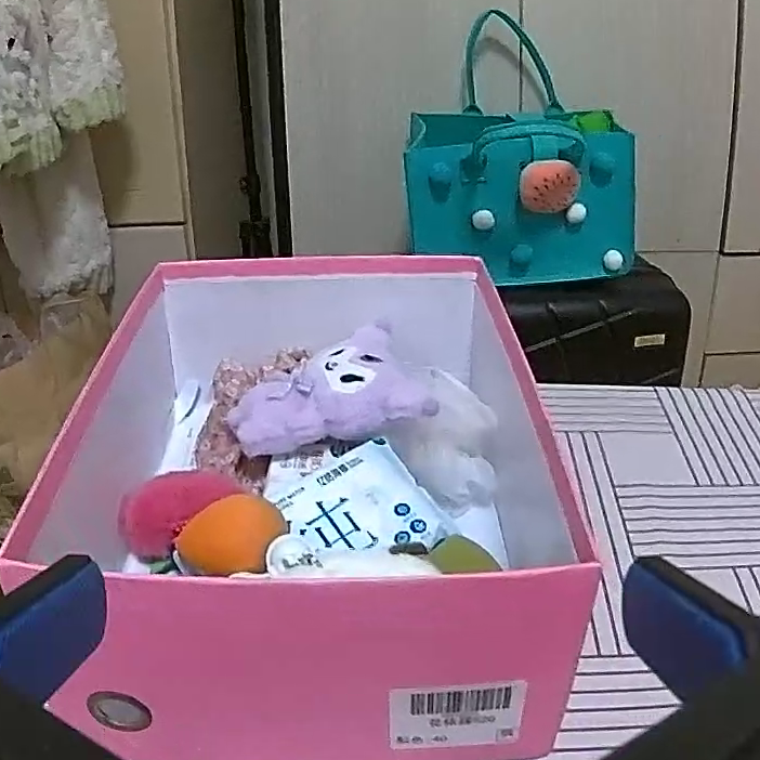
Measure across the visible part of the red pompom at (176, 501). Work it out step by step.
Actual size ~ 5.9 cm
Edge pixels: (126, 544), (213, 471)
Size in the image = sqrt((213 - 126)**2 + (544 - 471)**2) = 114 px
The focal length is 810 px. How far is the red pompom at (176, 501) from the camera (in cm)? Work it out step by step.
Distance = focal length * actual size / size in the image = 810 * 5.9 / 114 = 41.9 cm
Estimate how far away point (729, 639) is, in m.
0.100
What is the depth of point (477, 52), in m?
1.077
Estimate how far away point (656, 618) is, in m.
0.126
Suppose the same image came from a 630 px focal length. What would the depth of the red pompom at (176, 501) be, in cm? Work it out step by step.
Distance = focal length * actual size / size in the image = 630 * 5.9 / 114 = 32.6 cm
